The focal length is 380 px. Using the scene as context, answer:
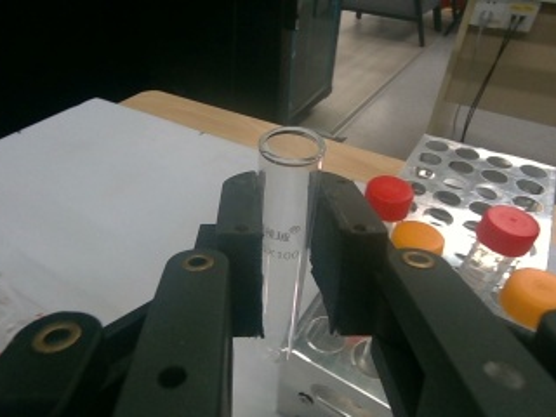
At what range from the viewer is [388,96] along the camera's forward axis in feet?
7.718

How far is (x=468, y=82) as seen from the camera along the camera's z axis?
4.461ft

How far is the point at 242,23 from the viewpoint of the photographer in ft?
4.593

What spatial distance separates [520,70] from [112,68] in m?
1.310

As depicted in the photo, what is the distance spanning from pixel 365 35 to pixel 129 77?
2.681 m

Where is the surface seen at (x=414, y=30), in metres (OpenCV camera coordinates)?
(1.272, -1.665, 3.581)

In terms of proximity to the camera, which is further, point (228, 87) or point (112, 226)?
point (228, 87)

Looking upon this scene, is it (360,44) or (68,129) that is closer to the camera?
(68,129)

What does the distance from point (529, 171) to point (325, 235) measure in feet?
0.909

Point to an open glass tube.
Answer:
(289, 235)

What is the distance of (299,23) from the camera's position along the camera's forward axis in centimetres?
152.3

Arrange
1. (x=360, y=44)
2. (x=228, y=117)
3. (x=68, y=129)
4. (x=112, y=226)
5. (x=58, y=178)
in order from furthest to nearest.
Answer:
1. (x=360, y=44)
2. (x=228, y=117)
3. (x=68, y=129)
4. (x=58, y=178)
5. (x=112, y=226)

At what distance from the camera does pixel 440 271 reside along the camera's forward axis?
7.3 centimetres

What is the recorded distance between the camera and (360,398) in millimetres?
164

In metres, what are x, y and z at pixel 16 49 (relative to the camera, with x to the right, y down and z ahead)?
(-0.629, -0.383, 0.871)

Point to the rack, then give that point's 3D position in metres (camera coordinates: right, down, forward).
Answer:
[490,171], at (0.162, -0.028, 0.296)

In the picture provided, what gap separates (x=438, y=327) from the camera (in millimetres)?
57

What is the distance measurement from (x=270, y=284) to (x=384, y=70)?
2890 millimetres

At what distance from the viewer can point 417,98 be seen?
7.714 feet
